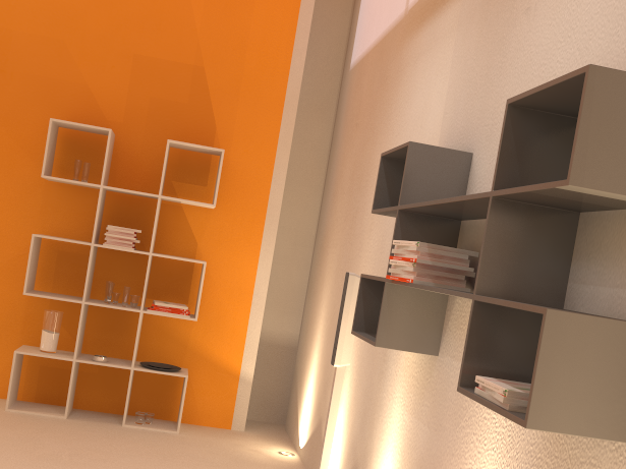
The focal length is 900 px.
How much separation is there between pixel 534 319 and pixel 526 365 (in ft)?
0.41

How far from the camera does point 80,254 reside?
6501 millimetres

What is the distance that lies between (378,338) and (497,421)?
0.76 m

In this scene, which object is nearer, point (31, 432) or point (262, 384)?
point (31, 432)

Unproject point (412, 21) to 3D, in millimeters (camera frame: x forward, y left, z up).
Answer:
(4947, -536, 1140)

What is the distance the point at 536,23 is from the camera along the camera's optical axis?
3042mm

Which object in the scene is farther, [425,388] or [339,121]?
[339,121]

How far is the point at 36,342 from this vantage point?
6.45m

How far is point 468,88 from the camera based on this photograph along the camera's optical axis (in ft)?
12.1

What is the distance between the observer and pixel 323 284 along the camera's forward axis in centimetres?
638

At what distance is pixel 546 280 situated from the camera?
243 cm

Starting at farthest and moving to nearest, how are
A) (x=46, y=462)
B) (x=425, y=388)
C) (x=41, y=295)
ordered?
(x=41, y=295) → (x=46, y=462) → (x=425, y=388)

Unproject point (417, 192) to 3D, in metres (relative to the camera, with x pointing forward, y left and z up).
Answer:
(3.44, -0.40, 0.16)

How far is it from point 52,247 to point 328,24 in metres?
2.77

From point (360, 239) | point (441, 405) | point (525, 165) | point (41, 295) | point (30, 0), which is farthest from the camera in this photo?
point (30, 0)

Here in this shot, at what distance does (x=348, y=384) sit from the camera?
4.97m

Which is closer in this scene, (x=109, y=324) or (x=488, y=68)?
(x=488, y=68)

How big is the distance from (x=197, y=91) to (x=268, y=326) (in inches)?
75.6

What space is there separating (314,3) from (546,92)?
479 centimetres

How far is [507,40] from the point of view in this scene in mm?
3315

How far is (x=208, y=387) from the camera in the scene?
6.63 m

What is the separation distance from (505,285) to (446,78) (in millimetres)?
1839

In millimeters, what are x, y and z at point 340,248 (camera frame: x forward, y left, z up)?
(5937, -180, -96)
